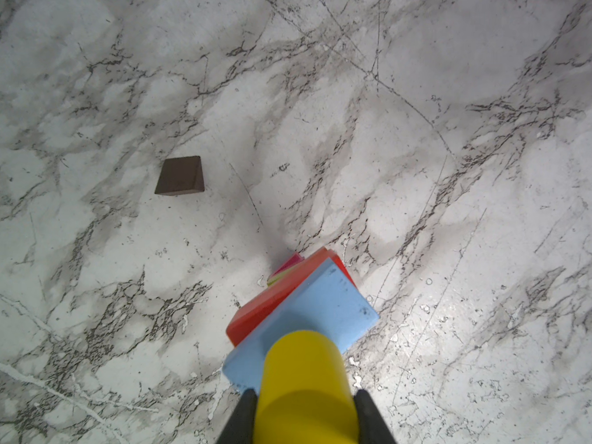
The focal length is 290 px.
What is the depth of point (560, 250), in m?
0.26
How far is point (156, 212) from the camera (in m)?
0.24
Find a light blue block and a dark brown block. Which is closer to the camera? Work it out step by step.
Light blue block: pixel (331, 306), depth ≈ 11.5 cm
Dark brown block: pixel (180, 176), depth ≈ 22.4 cm
Comparison: 11.5 < 22.4
Closer to the camera: light blue block
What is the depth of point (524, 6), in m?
0.24
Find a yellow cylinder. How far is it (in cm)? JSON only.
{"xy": [303, 405], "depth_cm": 7.8}
